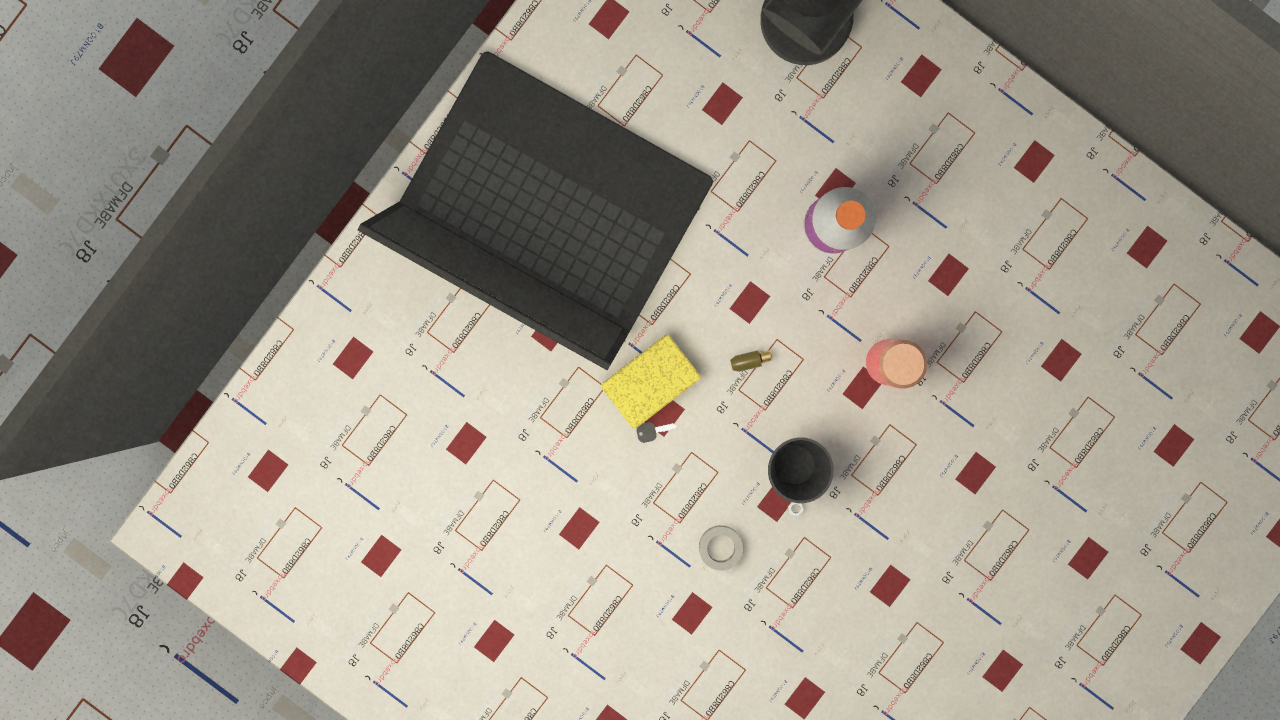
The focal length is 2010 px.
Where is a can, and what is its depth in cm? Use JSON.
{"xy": [896, 363], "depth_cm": 219.1}
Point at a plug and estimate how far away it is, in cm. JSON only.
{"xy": [750, 360], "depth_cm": 230.6}
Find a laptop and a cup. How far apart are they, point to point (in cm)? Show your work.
Laptop: pixel (544, 210), depth ≈ 231.0 cm
Cup: pixel (800, 470), depth ≈ 232.3 cm
Offset in the image plane ≈ 42.0 cm
Depth offset = 232.3 - 231.0 = 1.3 cm
Total distance = sqrt(offset in the image plane^2 + depth offset^2) = sqrt(42.0^2 + 1.3^2) = 42.0 cm
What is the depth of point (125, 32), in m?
3.033
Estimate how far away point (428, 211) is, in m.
2.310
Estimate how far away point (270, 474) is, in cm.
232.8
